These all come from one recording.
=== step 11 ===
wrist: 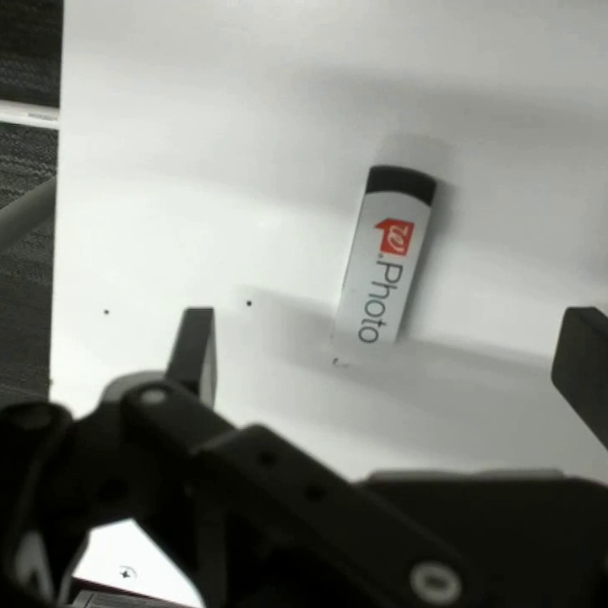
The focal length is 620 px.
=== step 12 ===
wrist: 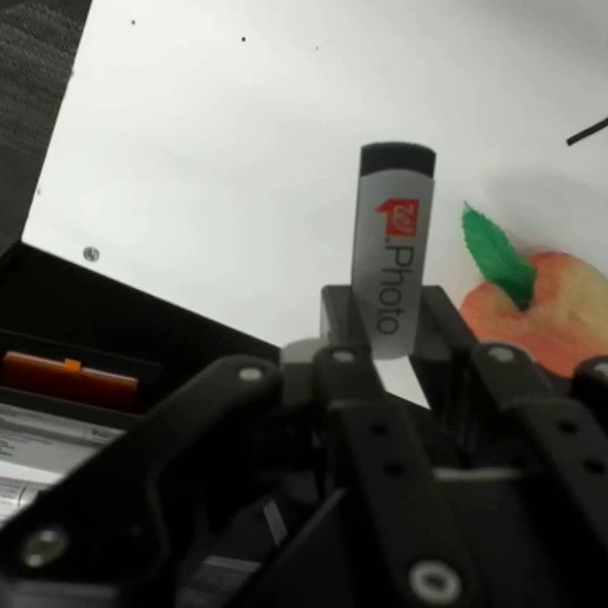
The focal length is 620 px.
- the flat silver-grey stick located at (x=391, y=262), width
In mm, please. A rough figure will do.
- 18 mm.
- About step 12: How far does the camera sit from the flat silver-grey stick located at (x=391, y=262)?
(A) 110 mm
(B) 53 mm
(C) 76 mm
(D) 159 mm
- D
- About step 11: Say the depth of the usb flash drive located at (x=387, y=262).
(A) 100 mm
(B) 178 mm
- B
